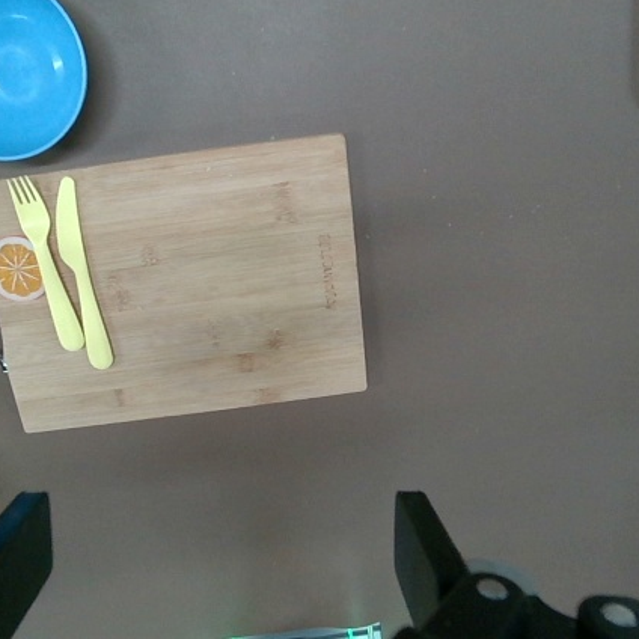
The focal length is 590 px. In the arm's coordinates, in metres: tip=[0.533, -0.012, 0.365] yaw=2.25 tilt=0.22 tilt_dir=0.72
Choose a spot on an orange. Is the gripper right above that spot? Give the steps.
Orange: at (12, 270)
Spot straight below the gripper: (243, 230)
Error right in the image ≈ -0.201 m
Error up in the image ≈ -0.029 m
Image right, in the arm's axes = (cos(yaw), sin(yaw)) = (cos(2.25), sin(2.25)) = (-0.628, 0.778)
Image up, in the arm's axes = (-sin(yaw), cos(yaw)) = (-0.778, -0.628)
Move = error right * image right + error up * image up = -0.201 * (-0.628, 0.778) + (-0.029) * (-0.778, -0.628) = (0.149, -0.138) m
Goal = tip + move = (0.533, -0.012) + (0.149, -0.138) = (0.682, -0.150) m
Length of the move = sqrt(0.149^2 + (-0.138)^2) = 0.203 m
Lined up (within 0.02 m)? 0.203 >= 0.02, so no
